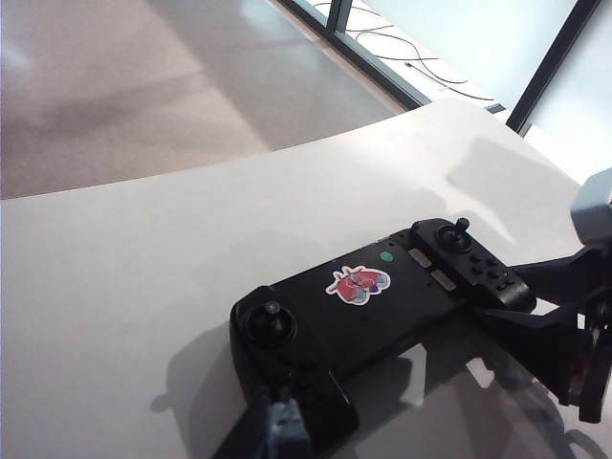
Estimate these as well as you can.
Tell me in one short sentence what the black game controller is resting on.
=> The black game controller is resting on a white table.
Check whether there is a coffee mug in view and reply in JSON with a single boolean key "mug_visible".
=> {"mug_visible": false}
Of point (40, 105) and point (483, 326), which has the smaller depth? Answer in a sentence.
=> Point (483, 326) is nearer the lens.
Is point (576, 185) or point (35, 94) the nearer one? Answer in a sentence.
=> Pretty sure it's point (576, 185).
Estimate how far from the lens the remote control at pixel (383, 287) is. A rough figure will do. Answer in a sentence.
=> I'd say 320 millimeters.
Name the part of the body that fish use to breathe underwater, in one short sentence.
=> Most fish breathe underwater using their gills.
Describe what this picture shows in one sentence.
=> A black game controller with two thumbsticks and a colourful sticker lies on a white table, with black gripper fingers at the edge of the view and a floor and glass panels behind.
